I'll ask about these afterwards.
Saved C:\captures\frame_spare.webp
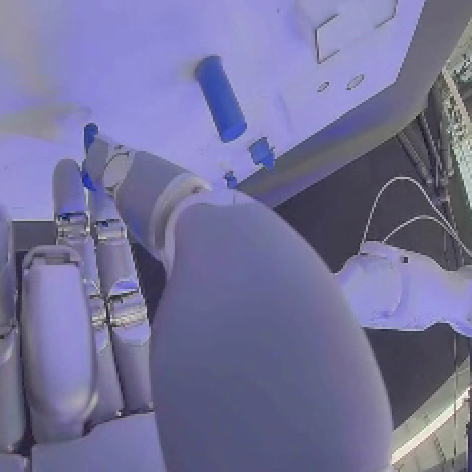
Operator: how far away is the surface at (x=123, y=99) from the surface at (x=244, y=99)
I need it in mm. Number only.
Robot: 104
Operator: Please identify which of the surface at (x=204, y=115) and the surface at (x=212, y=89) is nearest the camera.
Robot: surface at (x=212, y=89)
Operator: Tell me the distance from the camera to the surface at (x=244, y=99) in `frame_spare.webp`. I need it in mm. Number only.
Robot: 218
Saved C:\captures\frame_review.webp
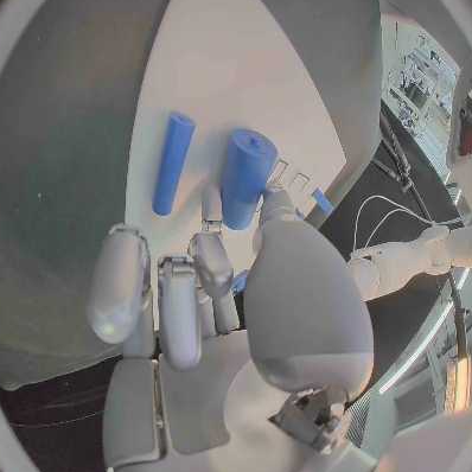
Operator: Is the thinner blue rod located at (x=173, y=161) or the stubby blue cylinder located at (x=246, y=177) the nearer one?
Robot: thinner blue rod
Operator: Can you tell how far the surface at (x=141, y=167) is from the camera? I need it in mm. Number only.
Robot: 81
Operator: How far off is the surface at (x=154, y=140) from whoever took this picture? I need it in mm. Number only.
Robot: 76
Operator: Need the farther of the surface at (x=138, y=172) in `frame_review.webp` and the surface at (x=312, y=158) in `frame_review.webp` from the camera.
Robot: surface at (x=312, y=158) in `frame_review.webp`
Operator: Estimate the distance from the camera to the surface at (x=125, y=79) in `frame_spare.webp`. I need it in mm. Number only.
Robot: 137
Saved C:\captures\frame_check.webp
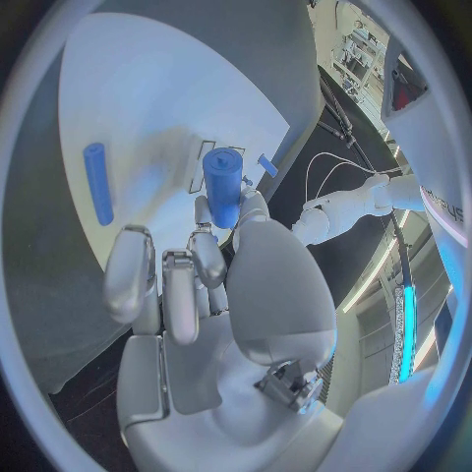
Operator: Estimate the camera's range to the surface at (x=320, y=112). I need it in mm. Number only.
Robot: 431
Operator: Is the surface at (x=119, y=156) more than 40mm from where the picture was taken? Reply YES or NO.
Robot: YES
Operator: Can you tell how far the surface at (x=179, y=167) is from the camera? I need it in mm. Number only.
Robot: 126
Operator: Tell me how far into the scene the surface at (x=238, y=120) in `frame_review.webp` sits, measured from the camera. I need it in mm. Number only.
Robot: 99
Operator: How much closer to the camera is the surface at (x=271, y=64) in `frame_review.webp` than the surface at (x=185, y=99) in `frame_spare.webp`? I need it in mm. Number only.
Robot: 103
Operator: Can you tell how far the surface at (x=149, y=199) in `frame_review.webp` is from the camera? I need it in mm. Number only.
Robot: 99
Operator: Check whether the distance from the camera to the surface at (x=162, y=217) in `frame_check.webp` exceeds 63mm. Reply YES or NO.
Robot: YES
